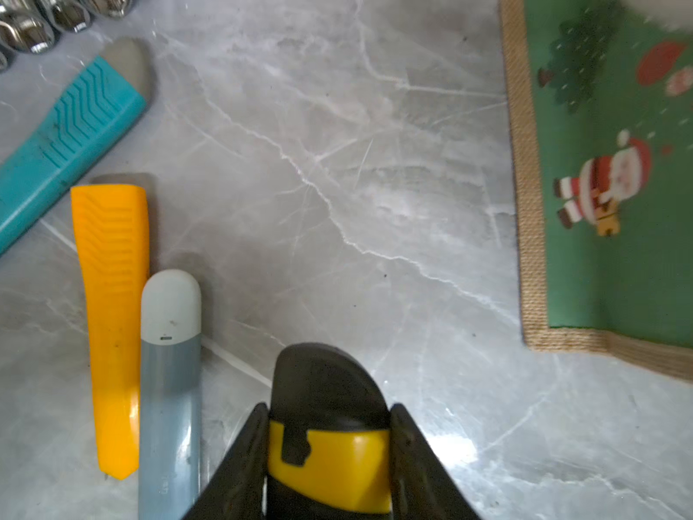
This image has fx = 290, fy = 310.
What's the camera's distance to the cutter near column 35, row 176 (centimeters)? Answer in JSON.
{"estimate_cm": 13.7}
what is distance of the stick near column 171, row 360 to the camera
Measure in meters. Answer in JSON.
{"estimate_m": 0.138}
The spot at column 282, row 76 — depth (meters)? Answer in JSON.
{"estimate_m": 0.178}
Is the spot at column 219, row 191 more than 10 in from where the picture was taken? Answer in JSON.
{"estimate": false}
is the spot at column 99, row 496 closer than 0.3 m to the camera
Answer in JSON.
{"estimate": true}
